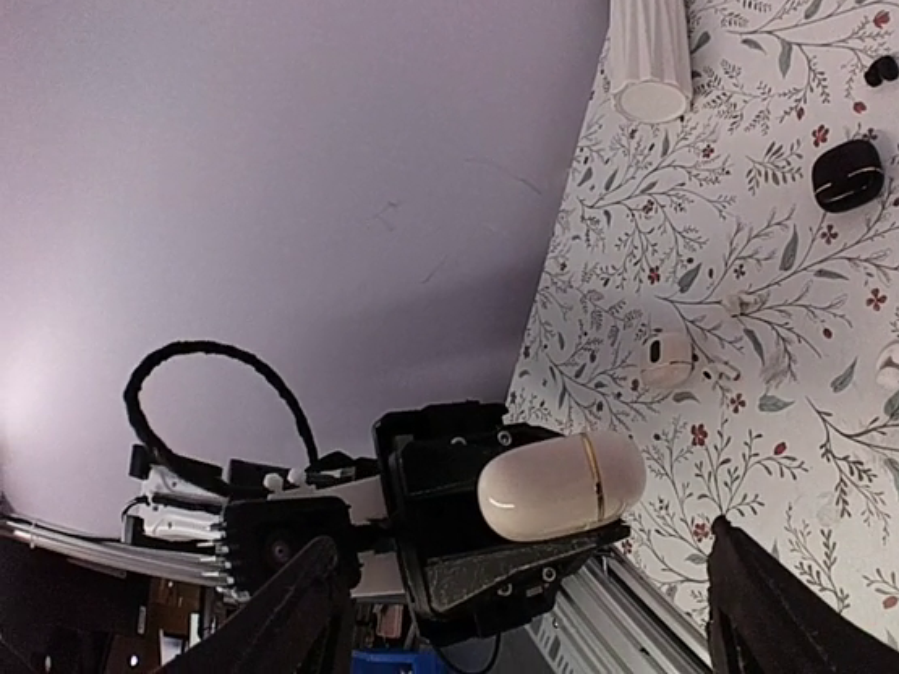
Seen from the camera, the charging case at pixel (847, 170) lies at a depth of 31 cm.
The charging case at pixel (847, 170) is positioned to the gripper's right.
In this camera frame, the fingers aim at the charging case at pixel (847, 170) once they move up.
